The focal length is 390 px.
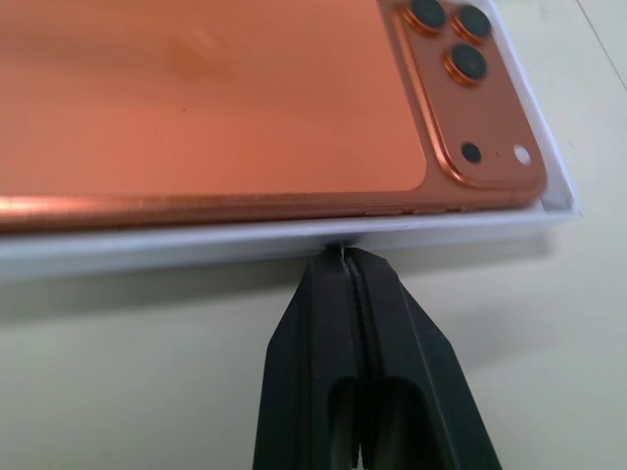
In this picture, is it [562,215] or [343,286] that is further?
[562,215]

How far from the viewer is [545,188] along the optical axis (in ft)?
0.38

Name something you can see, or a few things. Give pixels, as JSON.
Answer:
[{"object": "phone", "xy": [206, 99]}]

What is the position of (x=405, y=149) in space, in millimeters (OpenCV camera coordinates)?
(26, -23, 106)

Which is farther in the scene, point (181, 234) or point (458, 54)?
point (458, 54)

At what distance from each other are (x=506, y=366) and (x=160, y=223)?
98mm

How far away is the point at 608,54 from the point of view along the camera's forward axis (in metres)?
0.20

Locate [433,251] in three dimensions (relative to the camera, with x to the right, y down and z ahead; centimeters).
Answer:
(3.4, 0.5, 10.6)

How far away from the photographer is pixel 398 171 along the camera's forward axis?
10.2 cm

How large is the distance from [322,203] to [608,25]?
230 millimetres

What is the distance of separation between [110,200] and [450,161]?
0.09m

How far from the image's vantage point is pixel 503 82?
0.12 meters

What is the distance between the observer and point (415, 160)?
0.347ft

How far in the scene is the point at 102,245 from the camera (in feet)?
0.24

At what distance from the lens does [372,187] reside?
3.81 inches

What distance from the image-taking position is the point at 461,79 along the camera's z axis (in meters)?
0.12

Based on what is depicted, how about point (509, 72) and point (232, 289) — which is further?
point (509, 72)

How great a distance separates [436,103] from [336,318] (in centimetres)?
7.8
